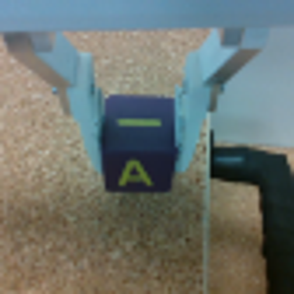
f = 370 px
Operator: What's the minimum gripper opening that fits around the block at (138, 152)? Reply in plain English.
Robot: Looks like 3.6 centimetres.
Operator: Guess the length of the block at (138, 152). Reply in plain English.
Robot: I'd say 5.5 centimetres.
